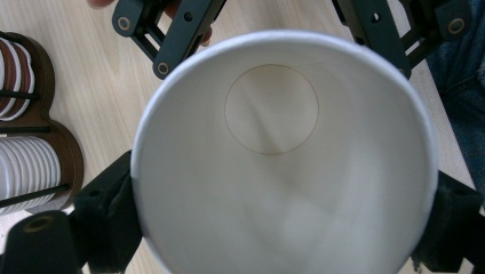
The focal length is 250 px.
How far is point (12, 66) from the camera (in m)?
0.240
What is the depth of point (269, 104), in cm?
15.2
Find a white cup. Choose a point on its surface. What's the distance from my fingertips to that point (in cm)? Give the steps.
Where the fingertips would meet: pixel (263, 153), depth ≈ 11.4 cm
White cup: pixel (285, 166), depth ≈ 14.5 cm
Forward = object depth - fingertip depth = 14.5 - 11.4 = 3.1 cm
Right of the fingertips ≈ 1.6 cm
Down from the fingertips ≈ 0.9 cm
Straight-line distance = √(forward² + right² + down²) = √(3.1² + 1.6² + 0.9²) = 3.6 cm
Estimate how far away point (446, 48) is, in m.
0.234
